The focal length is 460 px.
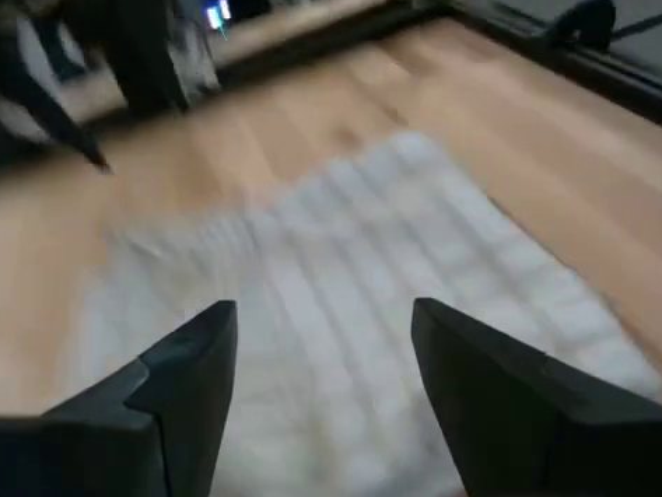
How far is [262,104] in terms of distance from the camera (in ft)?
1.427

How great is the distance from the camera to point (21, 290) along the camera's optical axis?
30.6 cm

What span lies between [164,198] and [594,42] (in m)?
0.399

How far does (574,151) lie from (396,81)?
0.169 m

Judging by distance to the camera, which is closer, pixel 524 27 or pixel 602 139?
pixel 602 139

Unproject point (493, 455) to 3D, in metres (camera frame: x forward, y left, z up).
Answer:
(0.078, -0.027, -0.034)

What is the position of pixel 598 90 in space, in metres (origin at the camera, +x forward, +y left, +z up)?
(0.390, -0.217, 0.129)

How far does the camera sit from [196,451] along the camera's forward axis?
0.073 m

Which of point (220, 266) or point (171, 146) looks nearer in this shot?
point (220, 266)

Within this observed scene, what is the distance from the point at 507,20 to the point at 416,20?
0.098 metres

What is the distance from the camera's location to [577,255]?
0.283m

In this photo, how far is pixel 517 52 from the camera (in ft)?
1.455

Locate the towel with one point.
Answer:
(356,289)

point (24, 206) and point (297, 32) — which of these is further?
point (297, 32)

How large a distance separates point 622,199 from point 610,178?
2.0 centimetres

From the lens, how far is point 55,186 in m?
0.385

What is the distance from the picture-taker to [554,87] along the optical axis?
399mm

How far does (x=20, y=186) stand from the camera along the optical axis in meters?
0.392
